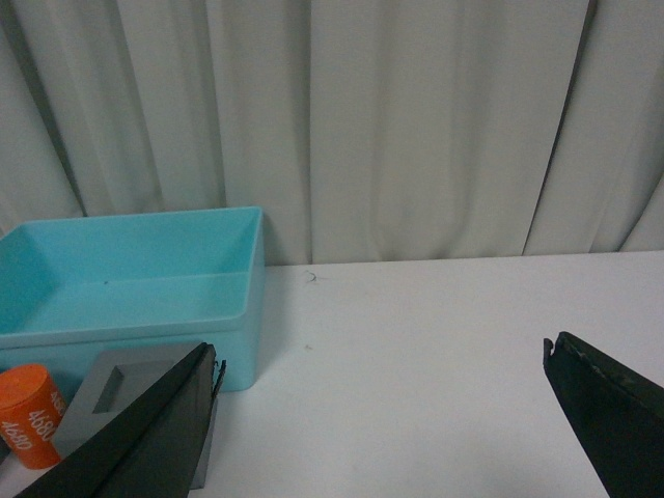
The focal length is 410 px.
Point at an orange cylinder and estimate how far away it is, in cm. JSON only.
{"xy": [32, 413], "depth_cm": 32.4}
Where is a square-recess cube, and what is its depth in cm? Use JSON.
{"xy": [125, 382], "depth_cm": 34.8}
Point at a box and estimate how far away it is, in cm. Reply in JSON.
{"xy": [125, 332], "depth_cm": 35.7}
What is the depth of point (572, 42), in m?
0.443
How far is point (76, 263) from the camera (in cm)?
57.3
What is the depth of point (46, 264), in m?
0.566
